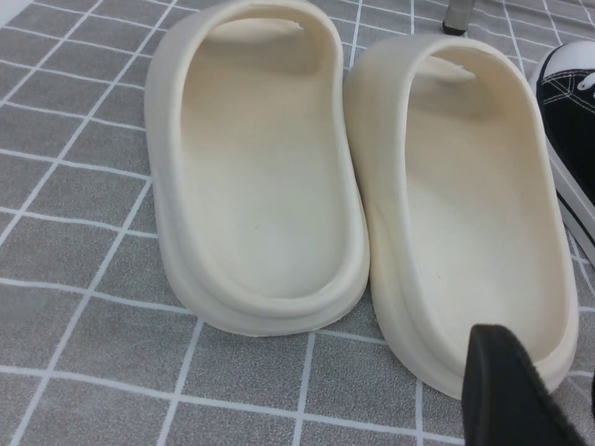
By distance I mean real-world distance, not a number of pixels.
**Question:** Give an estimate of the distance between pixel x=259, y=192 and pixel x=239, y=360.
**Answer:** 83mm

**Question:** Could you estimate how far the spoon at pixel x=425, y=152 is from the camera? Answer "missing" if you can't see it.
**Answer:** missing

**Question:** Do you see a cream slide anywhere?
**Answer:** yep

